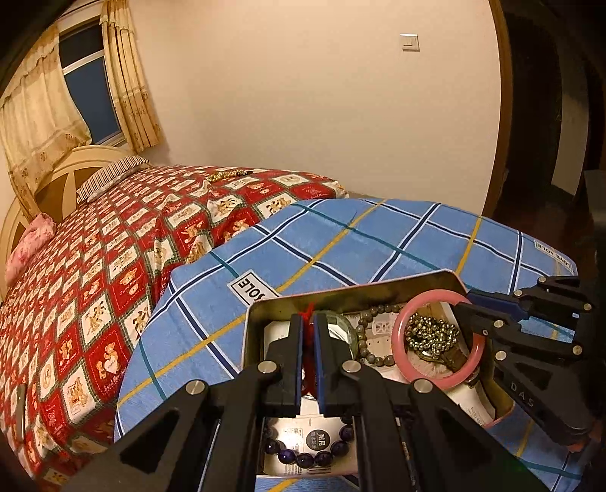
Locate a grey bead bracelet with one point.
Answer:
[364, 340]

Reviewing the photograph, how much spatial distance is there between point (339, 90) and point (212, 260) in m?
1.22

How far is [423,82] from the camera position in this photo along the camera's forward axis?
75.1 cm

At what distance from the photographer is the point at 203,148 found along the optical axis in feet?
6.77

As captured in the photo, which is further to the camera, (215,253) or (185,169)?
(185,169)

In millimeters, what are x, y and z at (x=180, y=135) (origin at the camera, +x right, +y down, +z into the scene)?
(-1234, -1237, 1817)

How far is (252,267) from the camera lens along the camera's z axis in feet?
0.96

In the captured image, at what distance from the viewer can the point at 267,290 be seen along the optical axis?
0.883 feet

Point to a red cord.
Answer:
(308, 340)

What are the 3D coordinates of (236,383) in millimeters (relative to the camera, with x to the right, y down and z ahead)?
(-22, 40, 66)

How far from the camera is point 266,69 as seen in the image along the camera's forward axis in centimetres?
113.5

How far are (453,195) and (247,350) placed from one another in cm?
128.4

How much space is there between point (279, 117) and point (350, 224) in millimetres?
1402

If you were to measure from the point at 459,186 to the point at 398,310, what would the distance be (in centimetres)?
113.8

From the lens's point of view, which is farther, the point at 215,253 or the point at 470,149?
the point at 470,149

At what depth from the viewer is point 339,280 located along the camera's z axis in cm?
26.5

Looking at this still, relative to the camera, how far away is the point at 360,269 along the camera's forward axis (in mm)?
270

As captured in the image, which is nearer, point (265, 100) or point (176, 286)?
point (176, 286)

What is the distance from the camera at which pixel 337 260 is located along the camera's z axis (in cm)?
28.6
